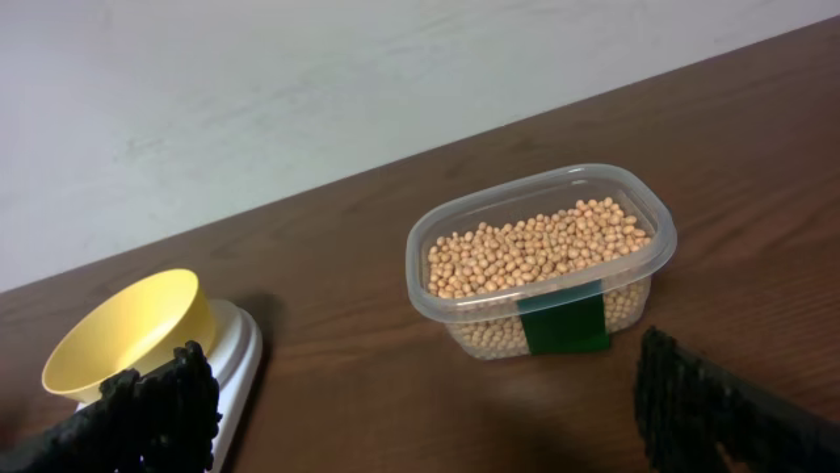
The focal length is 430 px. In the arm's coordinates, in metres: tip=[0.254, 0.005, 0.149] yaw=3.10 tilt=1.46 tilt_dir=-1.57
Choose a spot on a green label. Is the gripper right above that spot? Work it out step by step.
Green label: pixel (565, 327)
Where the gripper would land: below the picture
Offset right in the picture ≈ 0.049 m
Offset up in the picture ≈ 0.123 m
Picture right, in the arm's axes = (cos(yaw), sin(yaw)) = (cos(3.10), sin(3.10)) = (-0.999, 0.042)
Picture up, in the arm's axes = (-sin(yaw), cos(yaw)) = (-0.042, -0.999)
Move = offset right * picture right + offset up * picture up = 0.049 * (-0.999, 0.042) + 0.123 * (-0.042, -0.999) = (-0.054, -0.121) m
Goal = tip + move = (0.254, 0.005) + (-0.054, -0.121) = (0.200, -0.116) m
Length of the move = sqrt((-0.054)^2 + (-0.121)^2) = 0.133 m
Lined up (within 0.02 m)? 0.133 >= 0.02, so no
